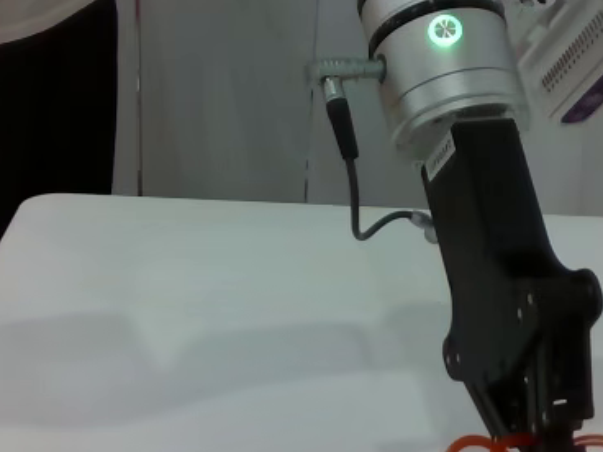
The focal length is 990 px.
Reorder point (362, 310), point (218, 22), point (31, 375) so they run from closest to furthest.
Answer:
point (31, 375) → point (362, 310) → point (218, 22)

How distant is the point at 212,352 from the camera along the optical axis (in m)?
0.54

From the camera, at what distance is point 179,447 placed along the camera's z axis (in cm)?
45.9

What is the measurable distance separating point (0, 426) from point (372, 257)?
0.30 metres

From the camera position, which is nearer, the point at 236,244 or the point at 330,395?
the point at 330,395

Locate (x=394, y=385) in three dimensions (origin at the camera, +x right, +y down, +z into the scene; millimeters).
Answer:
(50, 86, 528)

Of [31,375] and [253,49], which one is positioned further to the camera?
[253,49]

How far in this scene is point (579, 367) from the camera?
13.25 inches

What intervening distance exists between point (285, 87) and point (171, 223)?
845mm

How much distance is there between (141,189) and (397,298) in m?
1.01

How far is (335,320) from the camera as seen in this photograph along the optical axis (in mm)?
594

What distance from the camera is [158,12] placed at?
58.17 inches

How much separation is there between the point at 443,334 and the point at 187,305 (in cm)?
15.4

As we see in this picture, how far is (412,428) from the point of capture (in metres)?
0.49

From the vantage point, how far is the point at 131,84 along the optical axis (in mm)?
1518

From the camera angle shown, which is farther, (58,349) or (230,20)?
(230,20)

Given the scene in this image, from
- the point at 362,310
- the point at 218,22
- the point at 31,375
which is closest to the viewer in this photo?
the point at 31,375

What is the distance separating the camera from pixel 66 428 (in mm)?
465

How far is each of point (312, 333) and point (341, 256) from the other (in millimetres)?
120

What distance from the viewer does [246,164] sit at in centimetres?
156.2

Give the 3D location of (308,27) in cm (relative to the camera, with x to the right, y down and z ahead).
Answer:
(1.1, -29.8, 149.5)

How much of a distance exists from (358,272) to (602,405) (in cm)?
19.3

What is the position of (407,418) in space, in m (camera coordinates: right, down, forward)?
(0.054, 0.098, 0.500)
